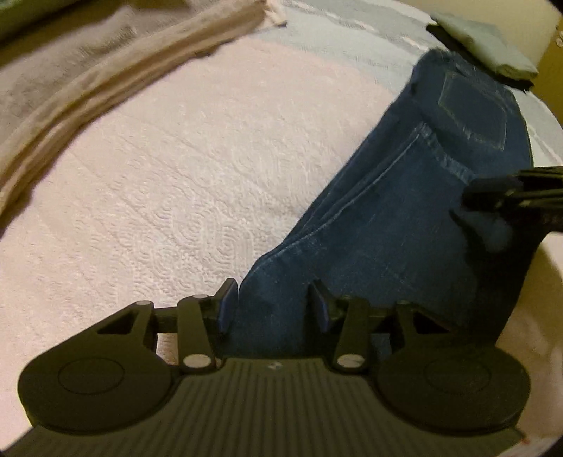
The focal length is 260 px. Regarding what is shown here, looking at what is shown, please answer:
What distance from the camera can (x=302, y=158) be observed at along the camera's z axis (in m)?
0.205

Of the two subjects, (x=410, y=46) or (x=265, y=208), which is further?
(x=410, y=46)

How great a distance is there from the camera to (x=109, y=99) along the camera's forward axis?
0.673 feet

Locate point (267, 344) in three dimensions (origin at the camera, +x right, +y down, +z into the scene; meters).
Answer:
(-0.007, 0.064, 0.134)

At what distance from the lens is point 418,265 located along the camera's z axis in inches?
6.08

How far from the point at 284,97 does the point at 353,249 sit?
0.164m

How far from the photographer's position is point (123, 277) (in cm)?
14.5

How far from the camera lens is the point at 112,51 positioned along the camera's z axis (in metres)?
0.178

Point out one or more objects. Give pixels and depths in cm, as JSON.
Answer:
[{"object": "bed", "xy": [158, 183], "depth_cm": 17.8}, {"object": "folded jeans", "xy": [404, 218], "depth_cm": 17.2}]

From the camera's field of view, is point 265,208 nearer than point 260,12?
Yes

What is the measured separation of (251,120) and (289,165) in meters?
0.057

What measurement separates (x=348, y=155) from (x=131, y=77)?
0.771 feet

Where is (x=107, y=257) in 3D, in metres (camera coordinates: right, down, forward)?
(-0.114, 0.020, 0.148)

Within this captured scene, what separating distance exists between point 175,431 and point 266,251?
0.133m

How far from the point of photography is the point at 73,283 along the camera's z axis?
0.446 ft

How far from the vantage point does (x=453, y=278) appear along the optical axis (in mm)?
150

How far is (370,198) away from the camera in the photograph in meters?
0.178

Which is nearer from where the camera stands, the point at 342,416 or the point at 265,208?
the point at 342,416
